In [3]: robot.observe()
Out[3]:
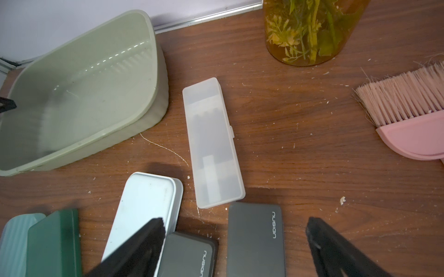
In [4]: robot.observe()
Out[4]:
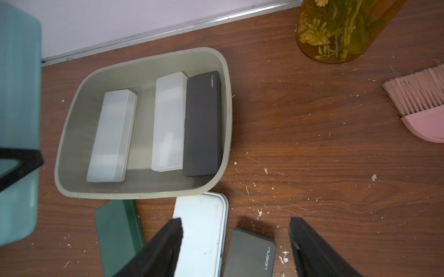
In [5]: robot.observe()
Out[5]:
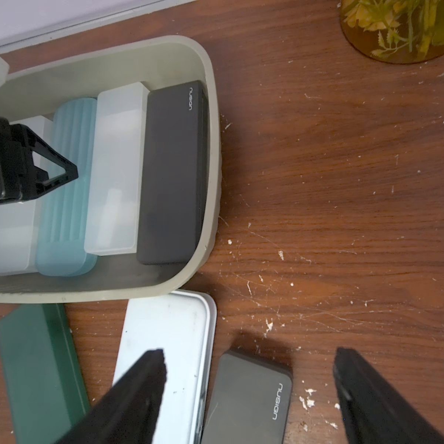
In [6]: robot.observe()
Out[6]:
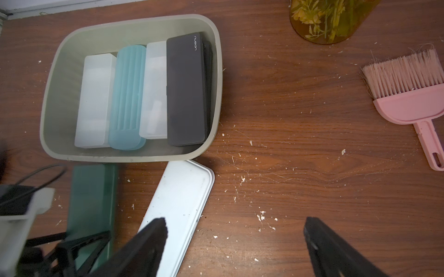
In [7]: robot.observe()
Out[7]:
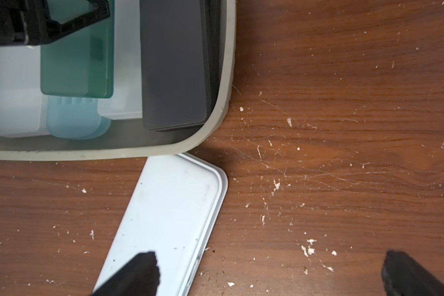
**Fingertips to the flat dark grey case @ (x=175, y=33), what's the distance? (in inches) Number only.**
9.3

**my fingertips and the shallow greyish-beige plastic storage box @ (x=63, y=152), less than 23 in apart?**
yes

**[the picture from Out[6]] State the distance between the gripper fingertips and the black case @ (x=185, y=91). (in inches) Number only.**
9.7

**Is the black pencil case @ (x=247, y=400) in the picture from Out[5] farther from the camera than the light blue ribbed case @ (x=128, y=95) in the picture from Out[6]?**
no

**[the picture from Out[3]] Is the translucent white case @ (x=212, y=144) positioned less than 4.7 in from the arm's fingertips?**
no

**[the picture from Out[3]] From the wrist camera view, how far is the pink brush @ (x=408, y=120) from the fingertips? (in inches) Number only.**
10.7

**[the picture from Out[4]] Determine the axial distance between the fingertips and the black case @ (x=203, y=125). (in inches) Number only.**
8.5

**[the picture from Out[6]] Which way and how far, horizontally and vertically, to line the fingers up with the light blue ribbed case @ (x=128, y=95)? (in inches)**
left by 8.4 and up by 0.7

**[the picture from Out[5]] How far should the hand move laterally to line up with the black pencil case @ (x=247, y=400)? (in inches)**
right by 0.3

